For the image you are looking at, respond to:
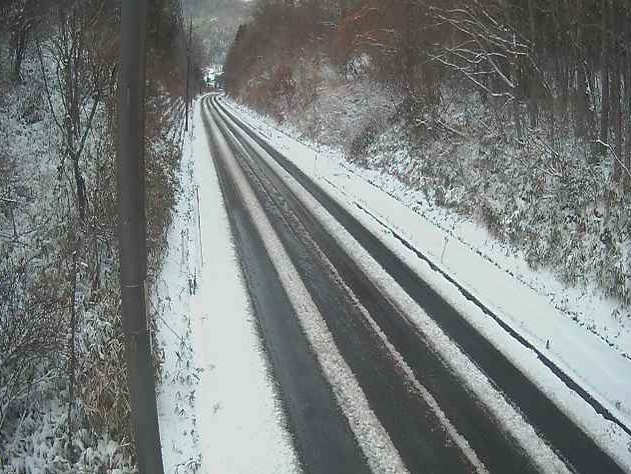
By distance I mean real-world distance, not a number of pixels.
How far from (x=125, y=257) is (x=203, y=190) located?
48.0 ft

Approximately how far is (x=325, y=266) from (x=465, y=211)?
485cm

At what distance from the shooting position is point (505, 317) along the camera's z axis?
8362 mm

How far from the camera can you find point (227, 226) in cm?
1322

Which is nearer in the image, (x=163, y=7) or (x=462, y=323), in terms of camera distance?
(x=462, y=323)

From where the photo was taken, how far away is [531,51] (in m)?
13.8

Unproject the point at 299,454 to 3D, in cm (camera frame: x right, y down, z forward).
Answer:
(-17, 224, 539)

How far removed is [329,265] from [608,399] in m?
5.47

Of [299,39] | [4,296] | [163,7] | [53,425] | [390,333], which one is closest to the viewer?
[53,425]

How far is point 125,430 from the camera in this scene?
5338mm

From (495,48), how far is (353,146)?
8.09 metres

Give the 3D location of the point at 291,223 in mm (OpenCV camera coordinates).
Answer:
(-621, -342, 13288)

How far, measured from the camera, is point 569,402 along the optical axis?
246 inches

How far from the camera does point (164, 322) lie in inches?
311

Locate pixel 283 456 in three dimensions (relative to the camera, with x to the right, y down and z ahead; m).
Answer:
(-0.33, 2.24, 5.36)

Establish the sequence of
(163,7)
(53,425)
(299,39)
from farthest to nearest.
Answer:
(299,39), (163,7), (53,425)

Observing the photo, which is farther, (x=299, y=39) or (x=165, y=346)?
(x=299, y=39)

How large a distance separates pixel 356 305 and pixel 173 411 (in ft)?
12.0

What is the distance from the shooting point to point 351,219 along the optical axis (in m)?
13.6

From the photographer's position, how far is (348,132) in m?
24.7

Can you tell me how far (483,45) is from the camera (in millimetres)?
16302

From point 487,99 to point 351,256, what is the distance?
1035 centimetres

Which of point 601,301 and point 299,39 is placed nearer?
point 601,301
